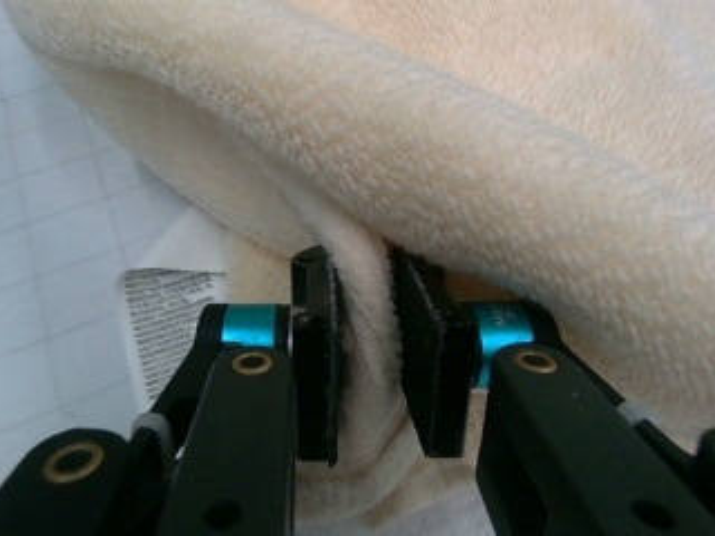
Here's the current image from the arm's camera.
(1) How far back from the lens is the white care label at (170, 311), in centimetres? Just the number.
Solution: 12.3
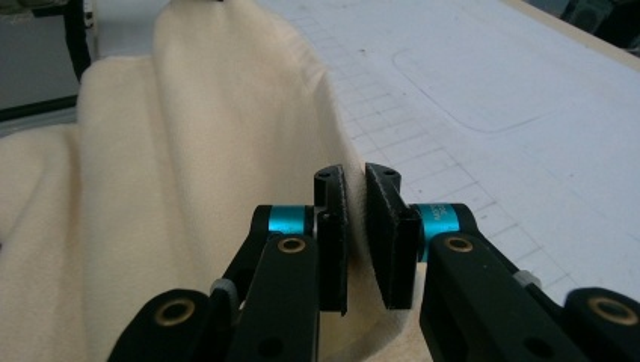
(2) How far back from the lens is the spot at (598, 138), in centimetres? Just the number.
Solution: 27.2
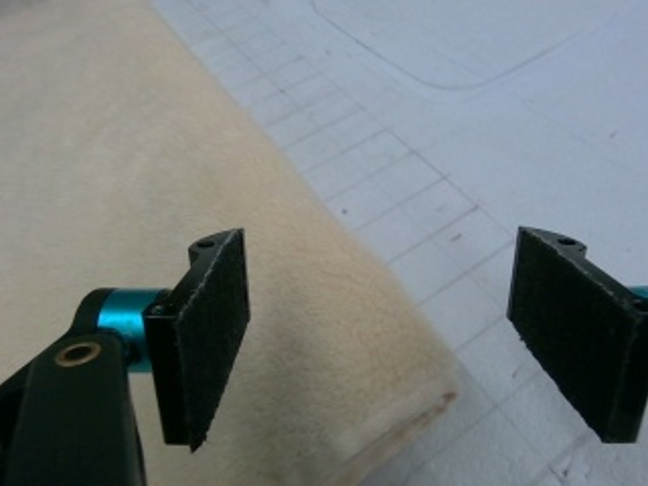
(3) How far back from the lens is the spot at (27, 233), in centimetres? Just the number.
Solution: 18.9
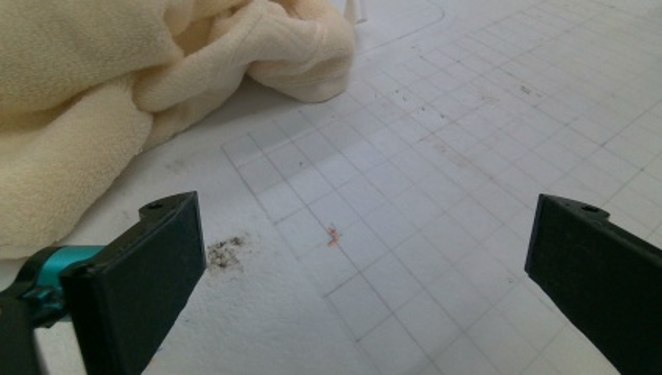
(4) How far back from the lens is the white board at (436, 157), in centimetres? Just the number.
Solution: 21.0
